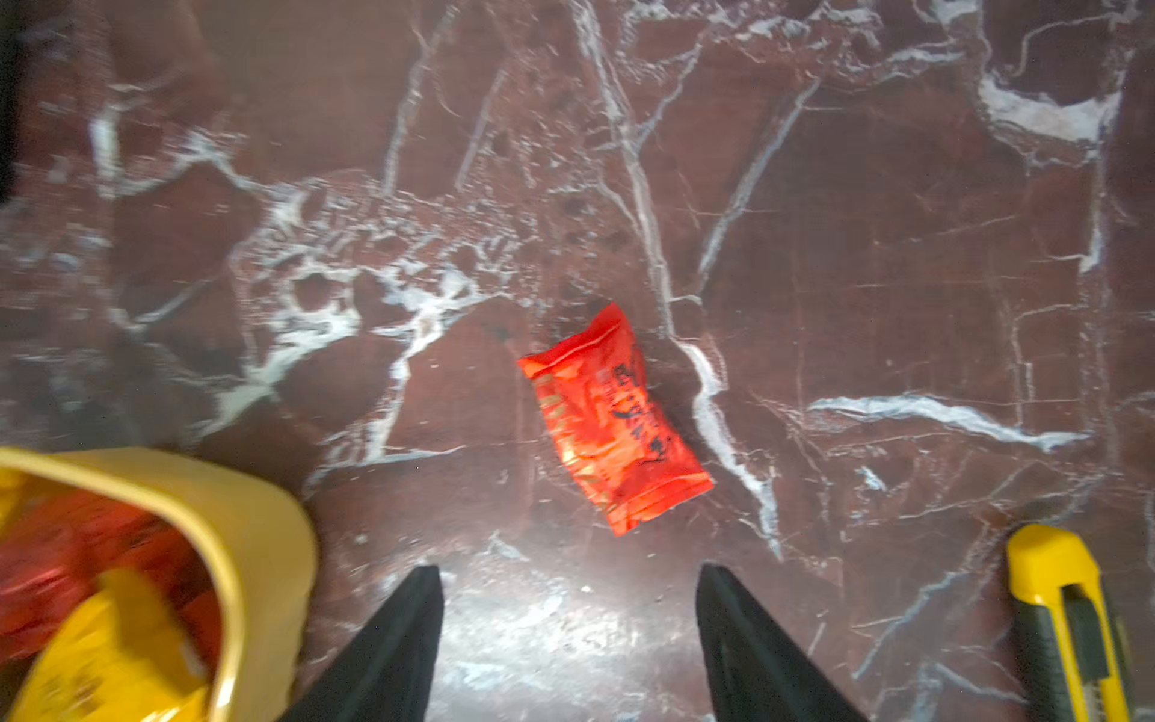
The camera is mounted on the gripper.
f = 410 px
Would you say the red sachet at column 627, row 457 is wider than 1 inch?
Yes.
Please tell me the depth of the red sachet at column 627, row 457 as seen from the camera. [inches] Tell me briefly.
Around 7.2 inches.
What's the end-to-end length of the red sachet at column 627, row 457 in inches? Answer in a sentence.
I'd guess 3.6 inches.
